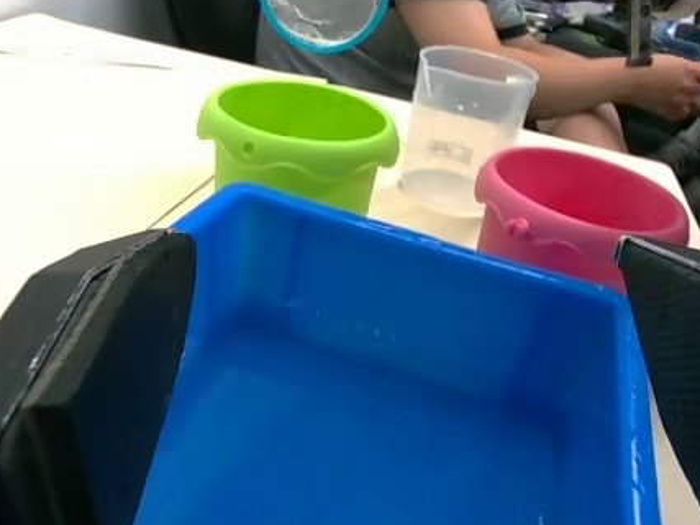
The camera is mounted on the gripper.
Input: Camera distance of the surface at (123,330)? [inches] Round it.
Output: ~3 in
Input: Camera distance of the surface at (269,194)? [inches] Round it.
Output: ~12 in
Input: Camera distance of the surface at (676,273)? [inches] Round it.
Output: ~3 in
Input: Camera distance of the surface at (686,263)? [inches] Round it.
Output: ~3 in
Input: Camera distance of the surface at (502,192)? [inches] Round it.
Output: ~13 in
Input: Camera distance of the surface at (133,299)? [inches] Round it.
Output: ~3 in
Input: How far is the surface at (359,340) from where the picture was taken? [inches] Round it.
Output: ~12 in
